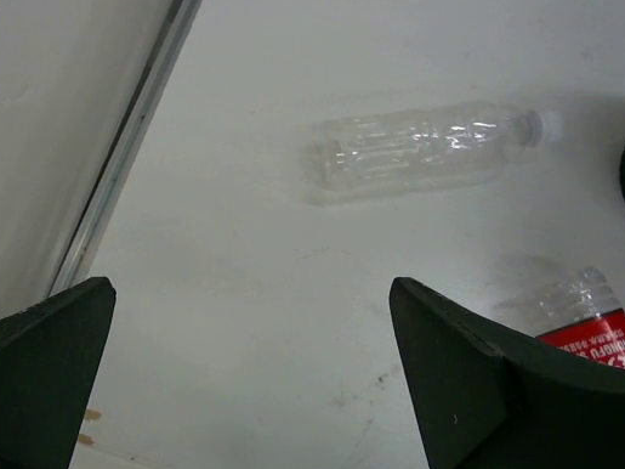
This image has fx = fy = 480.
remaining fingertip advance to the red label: 0.064m
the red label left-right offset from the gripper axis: right 0.230m
